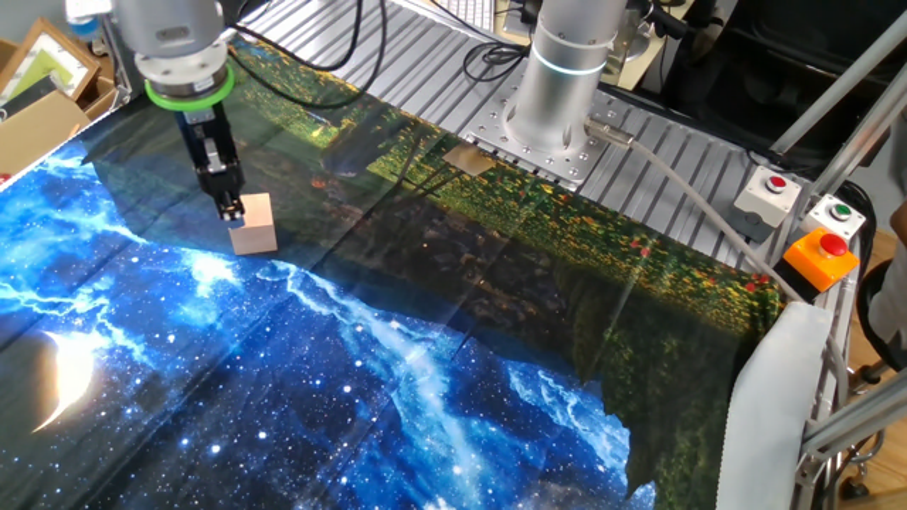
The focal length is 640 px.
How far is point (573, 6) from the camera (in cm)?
93.5
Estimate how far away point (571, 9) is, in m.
0.939
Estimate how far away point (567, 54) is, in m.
0.993
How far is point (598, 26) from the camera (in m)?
0.951
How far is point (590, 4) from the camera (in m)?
0.924
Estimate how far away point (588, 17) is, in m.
0.939
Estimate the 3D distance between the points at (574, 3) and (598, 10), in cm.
3.6
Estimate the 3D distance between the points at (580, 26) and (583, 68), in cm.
7.7
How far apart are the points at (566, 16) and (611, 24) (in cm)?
7.1
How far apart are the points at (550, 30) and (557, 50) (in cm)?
3.2
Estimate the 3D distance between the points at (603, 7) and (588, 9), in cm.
2.0
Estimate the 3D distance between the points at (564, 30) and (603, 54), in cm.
8.1
